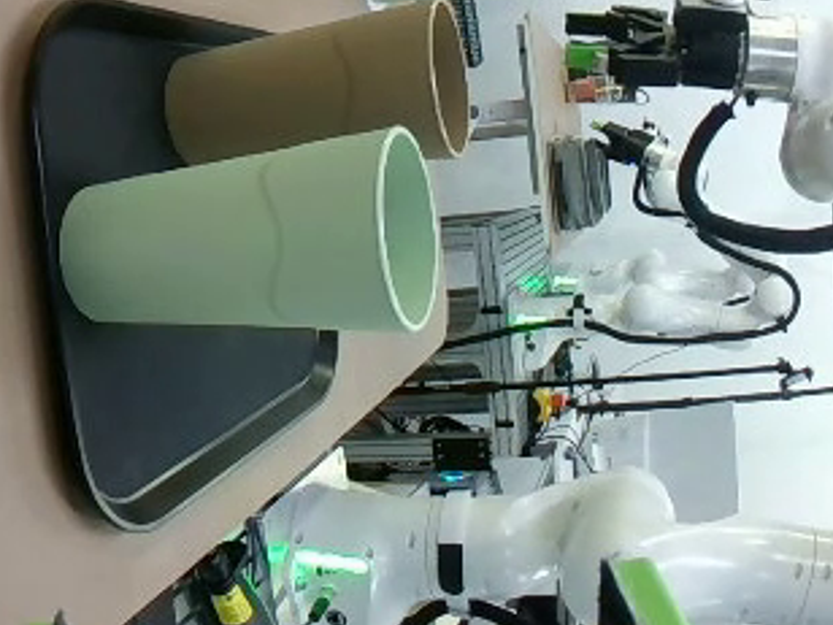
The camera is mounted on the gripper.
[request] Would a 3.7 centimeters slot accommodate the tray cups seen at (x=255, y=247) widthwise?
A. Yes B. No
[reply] B
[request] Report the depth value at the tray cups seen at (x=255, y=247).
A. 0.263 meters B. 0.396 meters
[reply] B
